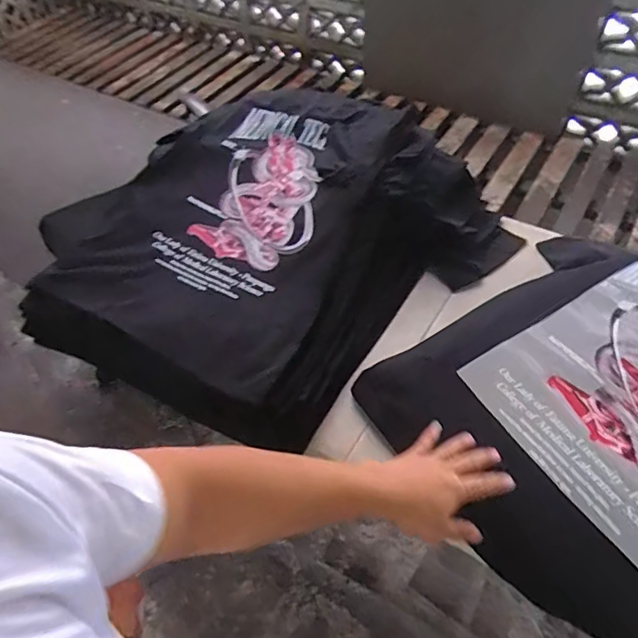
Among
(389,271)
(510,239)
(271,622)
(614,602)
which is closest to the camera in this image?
(614,602)

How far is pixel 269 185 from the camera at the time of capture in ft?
3.36

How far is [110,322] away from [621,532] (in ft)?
2.47

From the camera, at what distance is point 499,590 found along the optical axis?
4.255ft

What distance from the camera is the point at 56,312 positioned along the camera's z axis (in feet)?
2.91

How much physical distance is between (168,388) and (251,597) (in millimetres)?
832

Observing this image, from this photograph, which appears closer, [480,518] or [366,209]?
[480,518]

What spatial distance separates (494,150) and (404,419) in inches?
89.53

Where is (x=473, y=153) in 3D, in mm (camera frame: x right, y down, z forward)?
(777, -836, 2579)

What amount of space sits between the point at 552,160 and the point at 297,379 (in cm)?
239.6

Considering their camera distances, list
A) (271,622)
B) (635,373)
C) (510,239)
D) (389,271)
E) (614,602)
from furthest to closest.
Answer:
(271,622)
(510,239)
(389,271)
(635,373)
(614,602)

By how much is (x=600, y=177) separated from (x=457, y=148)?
691 millimetres

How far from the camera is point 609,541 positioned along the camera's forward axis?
599 millimetres

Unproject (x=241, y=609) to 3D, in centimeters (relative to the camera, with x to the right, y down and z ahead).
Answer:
(-19.9, 73.7, 132.5)

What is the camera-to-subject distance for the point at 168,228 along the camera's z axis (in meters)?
0.99

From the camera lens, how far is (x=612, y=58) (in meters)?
2.35

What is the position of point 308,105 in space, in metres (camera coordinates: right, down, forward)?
(-0.024, -0.486, 1.147)

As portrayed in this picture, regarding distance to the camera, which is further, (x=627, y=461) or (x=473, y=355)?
(x=473, y=355)

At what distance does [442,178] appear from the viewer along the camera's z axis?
98.3 centimetres

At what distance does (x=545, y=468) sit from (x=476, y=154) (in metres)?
2.26

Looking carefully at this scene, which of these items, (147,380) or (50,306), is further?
(50,306)

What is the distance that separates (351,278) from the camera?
830mm

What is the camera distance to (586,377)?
2.405 feet
